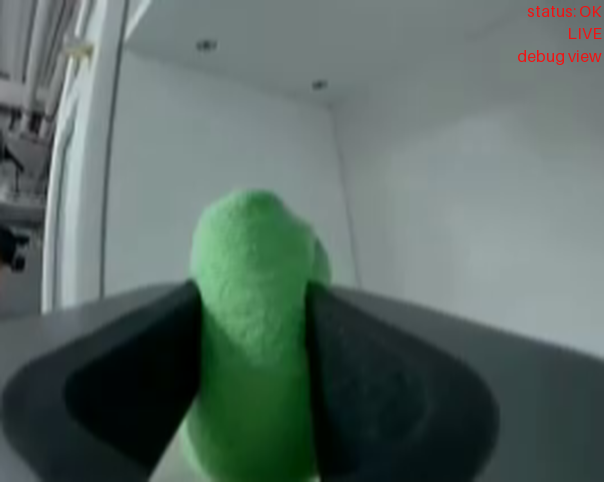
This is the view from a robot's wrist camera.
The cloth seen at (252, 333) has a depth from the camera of 10.1 cm.
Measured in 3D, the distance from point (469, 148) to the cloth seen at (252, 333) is 25.6 cm.
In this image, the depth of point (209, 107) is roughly 25.7 cm.
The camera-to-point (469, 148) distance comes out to 27.7 cm.
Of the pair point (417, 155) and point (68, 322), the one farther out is point (417, 155).
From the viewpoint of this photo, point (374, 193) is 35.1 cm away.
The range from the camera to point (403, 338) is 8.0 cm.
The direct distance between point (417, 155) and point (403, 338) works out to 26.6 cm.
